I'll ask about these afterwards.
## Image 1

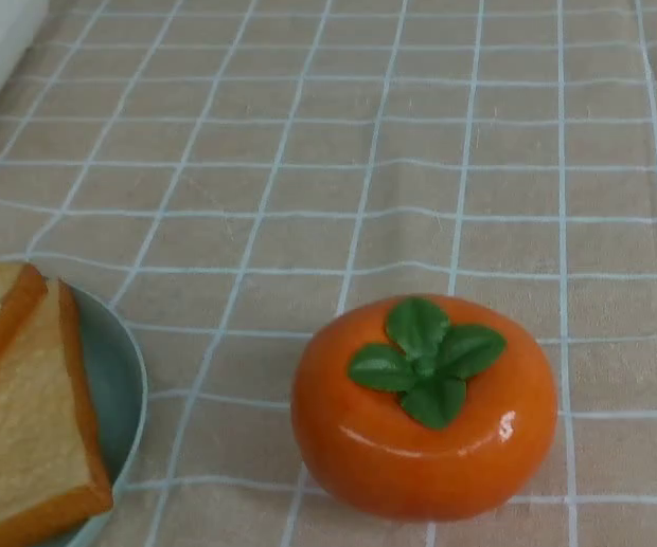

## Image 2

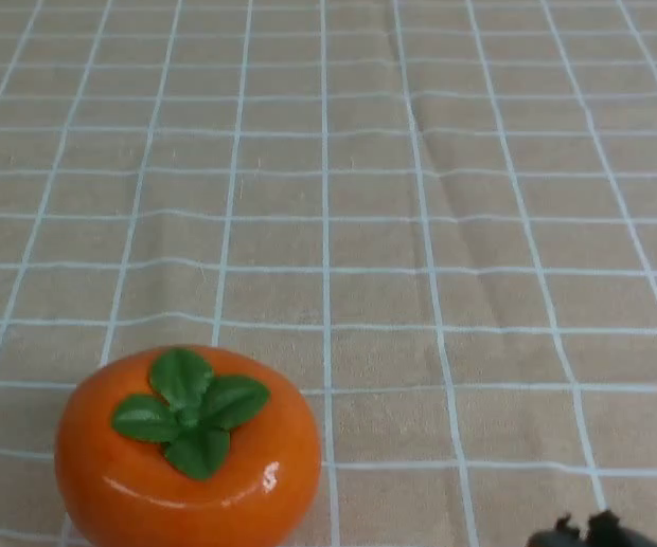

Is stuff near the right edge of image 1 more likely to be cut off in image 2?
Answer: no
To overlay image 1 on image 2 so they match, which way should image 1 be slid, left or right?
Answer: left
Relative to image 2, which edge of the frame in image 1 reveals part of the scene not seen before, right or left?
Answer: left
